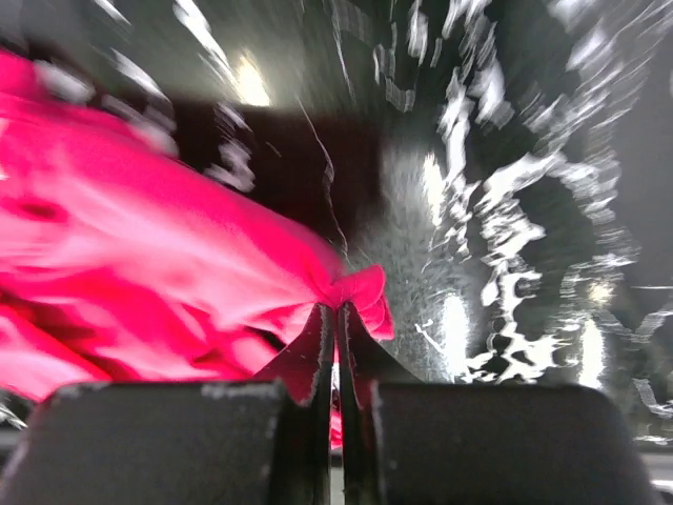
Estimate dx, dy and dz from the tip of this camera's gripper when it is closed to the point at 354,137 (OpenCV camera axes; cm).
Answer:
(0.8, -7.3, 3.6)

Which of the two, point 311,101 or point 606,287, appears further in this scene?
point 606,287

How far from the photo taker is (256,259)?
168 millimetres

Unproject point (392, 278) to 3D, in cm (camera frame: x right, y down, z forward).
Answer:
(2.9, 1.2, 22.7)

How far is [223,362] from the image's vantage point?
0.716 ft

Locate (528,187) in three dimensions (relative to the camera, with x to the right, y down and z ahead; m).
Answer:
(0.085, -0.031, 0.185)

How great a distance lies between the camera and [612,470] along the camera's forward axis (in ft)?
0.098

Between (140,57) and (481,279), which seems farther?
(481,279)

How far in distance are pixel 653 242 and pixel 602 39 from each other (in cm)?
9.8

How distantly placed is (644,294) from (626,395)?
3.19 inches

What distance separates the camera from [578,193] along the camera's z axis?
18.3 centimetres

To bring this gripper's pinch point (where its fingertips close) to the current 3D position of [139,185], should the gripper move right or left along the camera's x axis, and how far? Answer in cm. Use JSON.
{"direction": "left", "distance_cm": 8.3}

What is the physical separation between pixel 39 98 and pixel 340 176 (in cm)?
14.8

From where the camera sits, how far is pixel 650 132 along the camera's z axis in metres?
0.164

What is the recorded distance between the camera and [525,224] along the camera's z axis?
0.196 meters

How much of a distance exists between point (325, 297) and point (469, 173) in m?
0.089

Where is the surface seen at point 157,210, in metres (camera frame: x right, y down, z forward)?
(-0.077, -0.019, 0.172)

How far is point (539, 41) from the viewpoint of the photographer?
15.2 centimetres

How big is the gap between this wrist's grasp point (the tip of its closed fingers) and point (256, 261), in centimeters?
4.2

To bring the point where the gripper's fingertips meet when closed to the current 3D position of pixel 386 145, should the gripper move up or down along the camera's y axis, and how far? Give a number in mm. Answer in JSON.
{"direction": "up", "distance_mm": 69}

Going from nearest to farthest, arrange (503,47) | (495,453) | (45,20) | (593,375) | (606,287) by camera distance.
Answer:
1. (495,453)
2. (503,47)
3. (45,20)
4. (606,287)
5. (593,375)

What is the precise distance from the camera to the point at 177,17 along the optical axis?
0.168 metres

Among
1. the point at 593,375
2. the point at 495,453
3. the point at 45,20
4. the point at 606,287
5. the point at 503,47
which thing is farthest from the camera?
the point at 593,375

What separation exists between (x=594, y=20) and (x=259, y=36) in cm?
12.7

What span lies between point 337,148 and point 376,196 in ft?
0.098

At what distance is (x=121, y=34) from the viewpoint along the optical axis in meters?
0.176

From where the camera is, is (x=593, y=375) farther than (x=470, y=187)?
Yes
